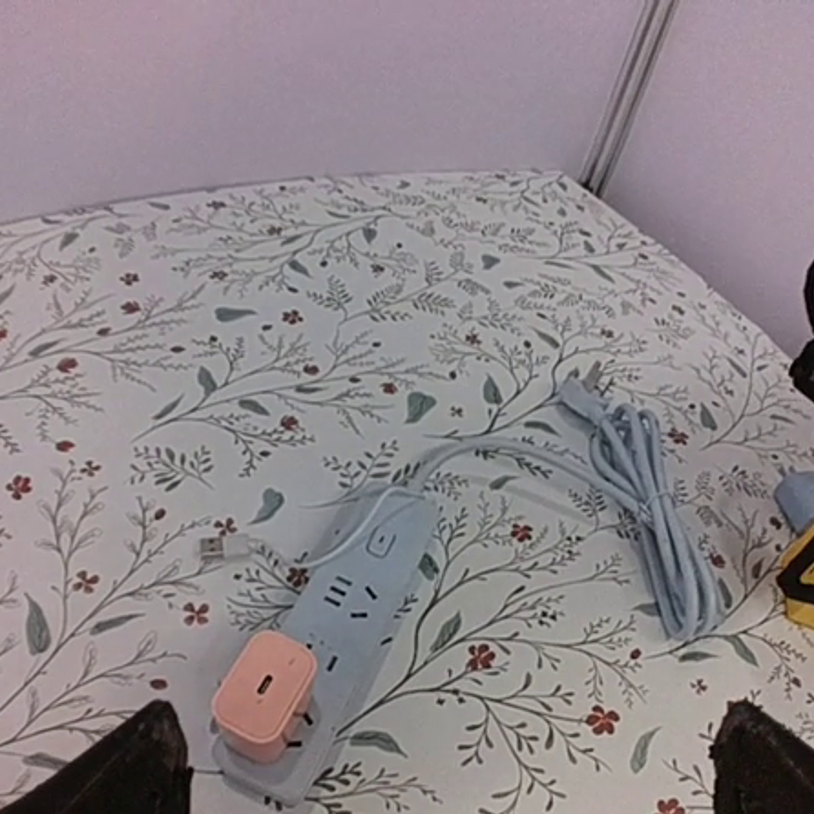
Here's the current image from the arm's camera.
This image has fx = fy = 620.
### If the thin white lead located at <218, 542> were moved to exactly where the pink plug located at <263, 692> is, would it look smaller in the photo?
No.

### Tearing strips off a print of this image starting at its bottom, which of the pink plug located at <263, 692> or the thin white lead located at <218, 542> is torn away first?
The pink plug.

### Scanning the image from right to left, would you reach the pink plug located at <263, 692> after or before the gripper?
After.

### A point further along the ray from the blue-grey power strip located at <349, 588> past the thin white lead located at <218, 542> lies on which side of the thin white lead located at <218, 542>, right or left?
Left.

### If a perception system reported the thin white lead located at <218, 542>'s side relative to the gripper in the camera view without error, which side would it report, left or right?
Left.

